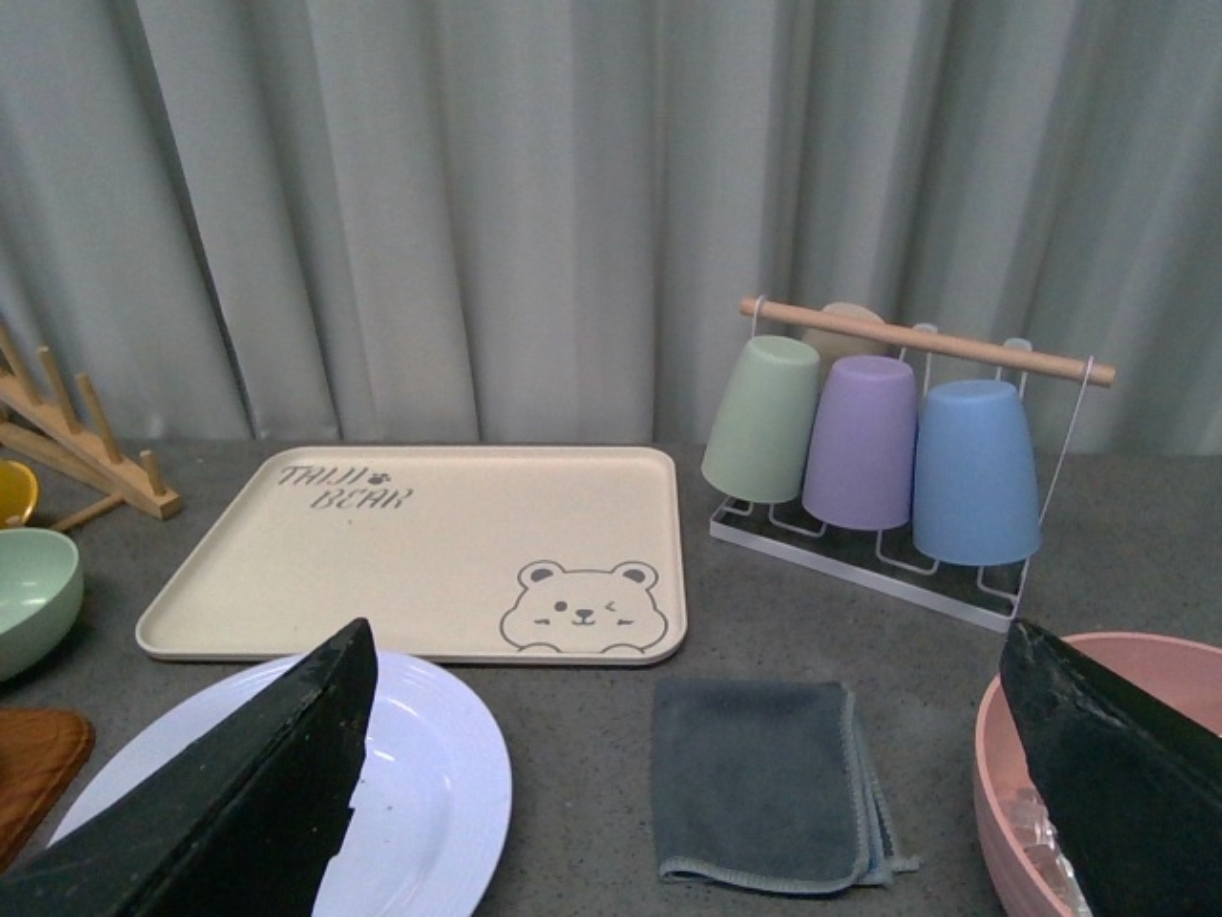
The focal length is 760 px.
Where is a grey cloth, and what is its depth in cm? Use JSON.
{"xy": [770, 803], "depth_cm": 40.0}
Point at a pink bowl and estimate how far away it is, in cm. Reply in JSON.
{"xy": [1177, 669], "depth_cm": 37.8}
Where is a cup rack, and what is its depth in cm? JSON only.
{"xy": [881, 562], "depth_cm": 57.8}
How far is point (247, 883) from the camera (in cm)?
7.0
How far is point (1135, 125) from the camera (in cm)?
61.8
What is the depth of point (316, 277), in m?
0.702
